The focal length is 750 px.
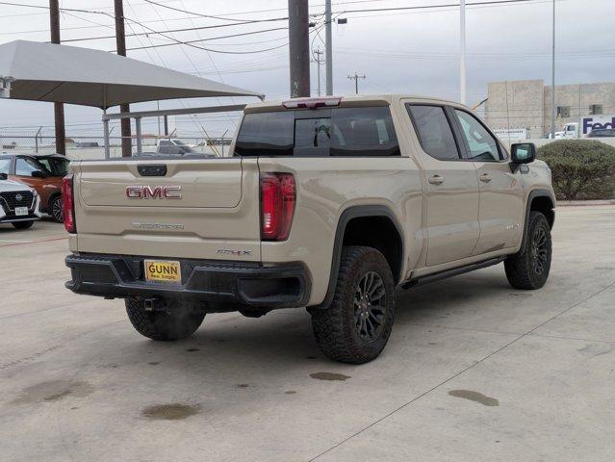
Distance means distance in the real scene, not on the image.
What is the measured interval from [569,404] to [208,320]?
3630 millimetres

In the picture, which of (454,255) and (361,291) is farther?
(454,255)

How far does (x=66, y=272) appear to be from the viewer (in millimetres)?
10164

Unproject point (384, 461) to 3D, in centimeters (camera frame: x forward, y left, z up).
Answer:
(371, -38, -114)

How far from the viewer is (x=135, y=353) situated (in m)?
5.94

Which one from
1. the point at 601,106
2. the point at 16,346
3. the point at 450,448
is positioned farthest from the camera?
the point at 601,106

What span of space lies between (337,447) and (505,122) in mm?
72489

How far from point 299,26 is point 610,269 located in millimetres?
7283

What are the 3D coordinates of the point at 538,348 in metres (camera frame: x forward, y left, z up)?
(5.64, -1.73, -0.88)

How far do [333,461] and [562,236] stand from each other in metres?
10.1

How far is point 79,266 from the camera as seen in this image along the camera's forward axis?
534 centimetres

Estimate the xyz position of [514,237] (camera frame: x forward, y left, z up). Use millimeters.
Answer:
(7414, -2039, -62)

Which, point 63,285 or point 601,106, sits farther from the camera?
point 601,106

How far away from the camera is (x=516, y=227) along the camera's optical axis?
24.3 ft

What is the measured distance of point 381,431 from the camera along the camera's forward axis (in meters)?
4.09

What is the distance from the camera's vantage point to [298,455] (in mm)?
3809

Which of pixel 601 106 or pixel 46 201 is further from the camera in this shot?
pixel 601 106

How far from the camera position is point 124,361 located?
5723 millimetres

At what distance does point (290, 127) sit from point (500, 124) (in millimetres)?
69785

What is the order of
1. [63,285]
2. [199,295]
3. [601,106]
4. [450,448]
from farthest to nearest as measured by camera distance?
[601,106] → [63,285] → [199,295] → [450,448]

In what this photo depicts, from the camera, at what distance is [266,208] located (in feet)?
15.1

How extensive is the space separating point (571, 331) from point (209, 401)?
10.2 ft

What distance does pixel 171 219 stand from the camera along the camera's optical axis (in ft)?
16.3
